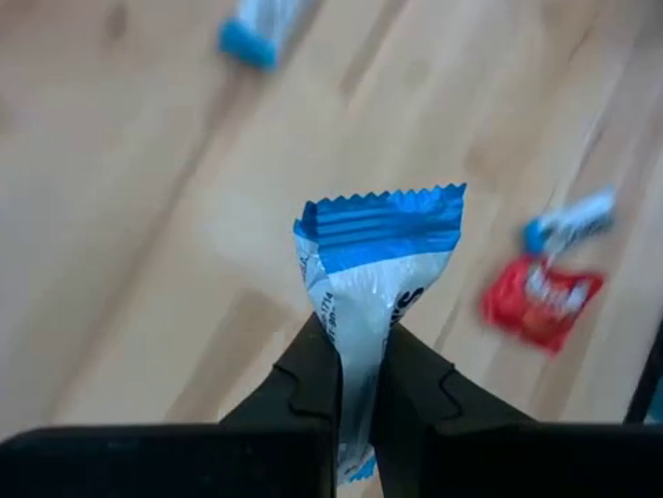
Input: If I drew a straight line from the spot at pixel (427, 24) to the spot at pixel (245, 130), how long would it be? Measure in cm. A rough figure will do. Return JSON.
Output: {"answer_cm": 14}
Input: Can you tell how far the spot at pixel (481, 339) is from the camera? Measure in cm. A rough figure will do. Return JSON.
Output: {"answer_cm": 31}
Input: Report the depth value at the spot at pixel (256, 163). Measure in cm. A rough figure will do. Return JSON.
Output: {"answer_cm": 25}
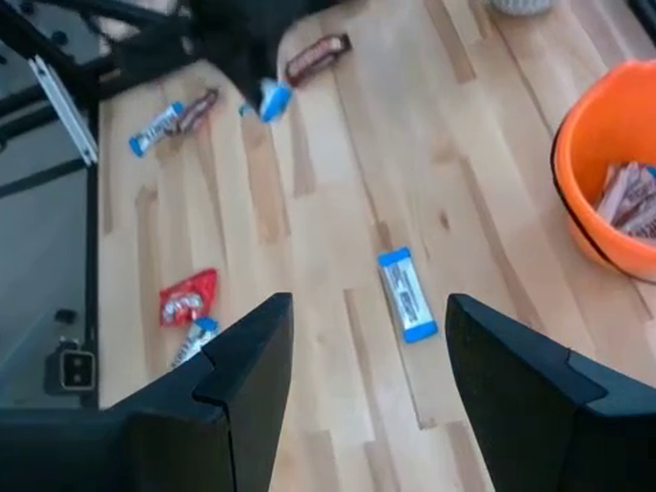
Input: If I drew a straight line from the spot at pixel (319, 306) to the spot at pixel (351, 384), how long would it be? Measure in cm. A rough figure will do. Return JSON.
Output: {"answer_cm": 9}
Input: Can you tell how far the spot at pixel (243, 75) is from the camera? Measure in cm. A rough figure will do. Return JSON.
Output: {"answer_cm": 37}
Input: Report the depth value at the spot at pixel (351, 384). Measure in cm. A rough figure will do. Return JSON.
Output: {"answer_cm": 45}
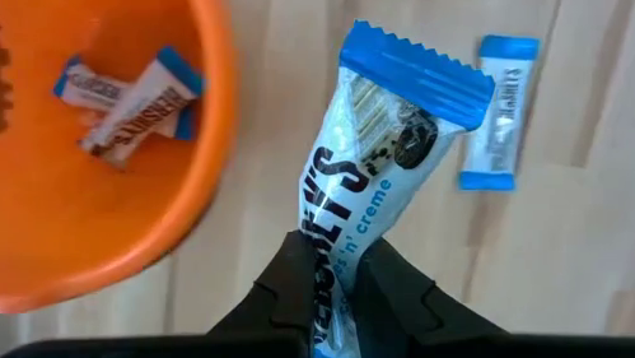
Input: If I drew a straight line from the spot at pixel (334, 232) to the spot at pixel (295, 80), how long would it be? Measure in cm. A rough figure will do. Return JSON.
Output: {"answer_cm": 19}
Input: Can you tell how far the spot at pixel (597, 242) is from the camera? Measure in cm. A rough figure will do. Return JSON.
Output: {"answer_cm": 29}
Input: Report the depth value at the spot at pixel (12, 270). Measure in cm. A rough figure will do. Return JSON.
Output: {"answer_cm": 15}
